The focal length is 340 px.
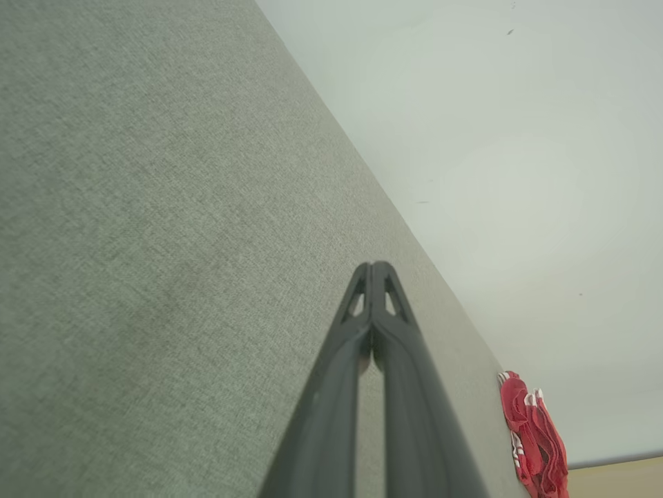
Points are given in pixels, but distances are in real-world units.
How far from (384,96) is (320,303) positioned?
0.448 meters

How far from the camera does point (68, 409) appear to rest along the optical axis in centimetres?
12.0

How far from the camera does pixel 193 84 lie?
0.229m

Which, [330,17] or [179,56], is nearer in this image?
[179,56]

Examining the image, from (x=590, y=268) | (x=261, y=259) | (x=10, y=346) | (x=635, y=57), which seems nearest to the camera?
(x=10, y=346)

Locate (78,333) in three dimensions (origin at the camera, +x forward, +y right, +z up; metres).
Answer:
(0.131, -0.094, -0.031)

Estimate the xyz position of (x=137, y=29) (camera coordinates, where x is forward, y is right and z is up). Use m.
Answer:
(0.210, -0.115, 0.130)

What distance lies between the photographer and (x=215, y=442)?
15.1cm

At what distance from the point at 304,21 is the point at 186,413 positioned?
22.13 inches

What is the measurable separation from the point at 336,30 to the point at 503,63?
0.864 feet

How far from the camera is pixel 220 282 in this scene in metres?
0.184

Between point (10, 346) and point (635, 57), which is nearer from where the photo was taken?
point (10, 346)

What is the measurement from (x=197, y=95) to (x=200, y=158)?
5.1 centimetres

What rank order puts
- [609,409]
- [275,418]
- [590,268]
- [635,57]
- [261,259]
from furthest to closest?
[609,409]
[590,268]
[635,57]
[261,259]
[275,418]

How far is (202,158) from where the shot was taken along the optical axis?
0.208m

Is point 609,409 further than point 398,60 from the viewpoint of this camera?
Yes

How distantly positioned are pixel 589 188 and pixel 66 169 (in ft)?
2.432

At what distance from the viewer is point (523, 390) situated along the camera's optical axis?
1.745 feet

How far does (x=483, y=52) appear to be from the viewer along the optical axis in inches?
19.79

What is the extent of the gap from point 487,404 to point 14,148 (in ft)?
1.770

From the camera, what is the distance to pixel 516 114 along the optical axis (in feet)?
1.770

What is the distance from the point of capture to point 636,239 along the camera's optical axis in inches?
24.42

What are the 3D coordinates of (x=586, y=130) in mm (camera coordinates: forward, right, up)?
(533, 435, 205)
